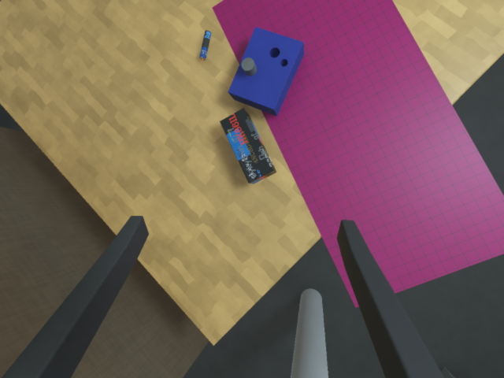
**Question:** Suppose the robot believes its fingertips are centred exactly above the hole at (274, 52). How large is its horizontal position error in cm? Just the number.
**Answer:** 22

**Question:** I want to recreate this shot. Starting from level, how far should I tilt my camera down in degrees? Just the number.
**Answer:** 77

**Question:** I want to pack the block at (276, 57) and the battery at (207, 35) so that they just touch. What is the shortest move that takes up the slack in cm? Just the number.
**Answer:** 7

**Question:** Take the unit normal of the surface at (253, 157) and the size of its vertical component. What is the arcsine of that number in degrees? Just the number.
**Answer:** 90

